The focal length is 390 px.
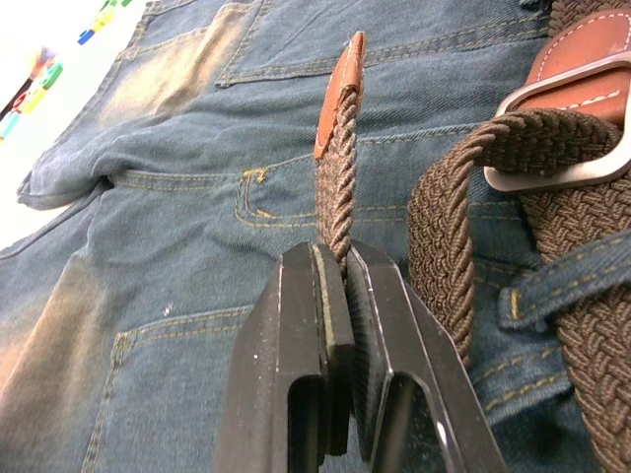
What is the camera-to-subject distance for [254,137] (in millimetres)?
232

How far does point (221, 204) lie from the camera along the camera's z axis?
0.719ft

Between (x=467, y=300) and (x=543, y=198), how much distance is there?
0.045 meters

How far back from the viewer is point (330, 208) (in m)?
0.094

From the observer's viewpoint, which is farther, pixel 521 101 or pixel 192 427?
pixel 192 427

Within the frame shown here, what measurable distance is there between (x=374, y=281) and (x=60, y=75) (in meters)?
0.715

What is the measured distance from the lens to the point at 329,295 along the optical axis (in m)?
0.070

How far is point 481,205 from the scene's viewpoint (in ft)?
0.444

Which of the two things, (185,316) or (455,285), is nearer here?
(455,285)

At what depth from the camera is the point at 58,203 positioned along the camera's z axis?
345mm

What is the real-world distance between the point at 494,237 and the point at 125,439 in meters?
0.181

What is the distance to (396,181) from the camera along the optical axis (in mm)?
162

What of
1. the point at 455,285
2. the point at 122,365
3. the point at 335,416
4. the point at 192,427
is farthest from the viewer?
the point at 122,365

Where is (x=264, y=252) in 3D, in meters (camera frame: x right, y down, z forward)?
(-0.023, 0.008, 0.185)

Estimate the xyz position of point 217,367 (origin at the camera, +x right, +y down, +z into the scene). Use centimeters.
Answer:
(-4.3, 5.8, 17.2)

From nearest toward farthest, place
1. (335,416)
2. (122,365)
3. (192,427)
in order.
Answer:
(335,416) → (192,427) → (122,365)

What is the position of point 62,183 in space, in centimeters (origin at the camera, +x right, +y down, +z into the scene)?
(-21.0, -4.3, 32.5)

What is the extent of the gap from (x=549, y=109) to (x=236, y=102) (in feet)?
0.661

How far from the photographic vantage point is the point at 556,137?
0.330ft

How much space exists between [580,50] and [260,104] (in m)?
0.166

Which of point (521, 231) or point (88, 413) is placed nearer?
point (521, 231)

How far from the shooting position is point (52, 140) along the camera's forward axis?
46.9 centimetres
